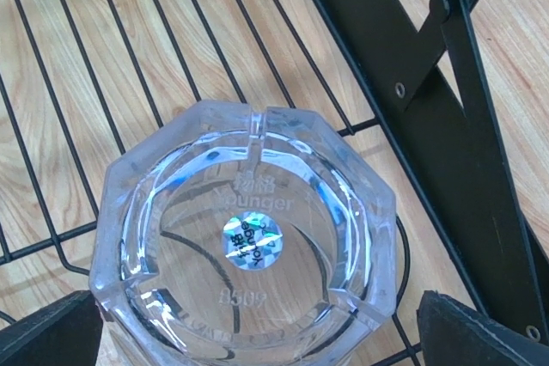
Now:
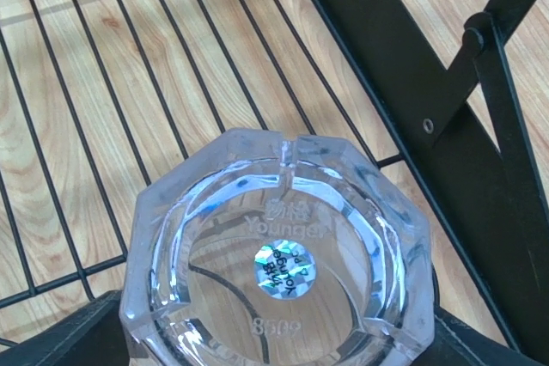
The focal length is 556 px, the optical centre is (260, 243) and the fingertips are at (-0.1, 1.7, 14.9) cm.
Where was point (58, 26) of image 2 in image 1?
out of view
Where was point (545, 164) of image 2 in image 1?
[517, 93]
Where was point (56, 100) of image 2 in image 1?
[28, 64]
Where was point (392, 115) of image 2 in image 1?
[367, 77]
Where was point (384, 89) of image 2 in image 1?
[359, 50]
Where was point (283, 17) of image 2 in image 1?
out of view
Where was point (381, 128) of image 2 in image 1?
[356, 91]
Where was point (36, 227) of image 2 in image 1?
[11, 191]
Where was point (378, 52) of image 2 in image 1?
[351, 6]
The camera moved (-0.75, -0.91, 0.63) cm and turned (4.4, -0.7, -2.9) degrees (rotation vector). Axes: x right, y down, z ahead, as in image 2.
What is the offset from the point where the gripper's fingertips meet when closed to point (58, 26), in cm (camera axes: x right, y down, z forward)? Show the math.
Same point in image 1: out of view, so can't triangulate
Depth by eye: about 26.6 cm
Right of the camera: about -9.8 cm
Down from the camera: about -10.5 cm
From the fingertips = (right, down, depth) - fingertips = (-9.8, -10.5, 26.6) - (-0.1, 1.7, 14.9) = (-9.7, -12.2, 11.7) cm
Would closing now pinch that exact spot? no
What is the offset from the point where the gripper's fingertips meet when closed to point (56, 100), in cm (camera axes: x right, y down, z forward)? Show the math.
Same point in image 1: (28, 64)
Lens distortion: small
Without the rotation = (28, 64) rotated by (-4.4, 0.7, 2.9) degrees = (49, 100)
Shift in x = 49 - 56 = -7 px, too small to triangulate
Depth by eye: about 25.3 cm
Right of the camera = (x - centre x) * depth / focal length = (56 - 260) * 25.3 / 556 = -9.3 cm
Down from the camera = (y - centre y) * depth / focal length = (100 - 243) * 25.3 / 556 = -6.5 cm
From the fingertips = (right, down, depth) - fingertips = (-9.3, -6.5, 25.3) - (-0.1, 1.7, 14.9) = (-9.2, -8.2, 10.4) cm
Would closing now pinch that exact spot? no
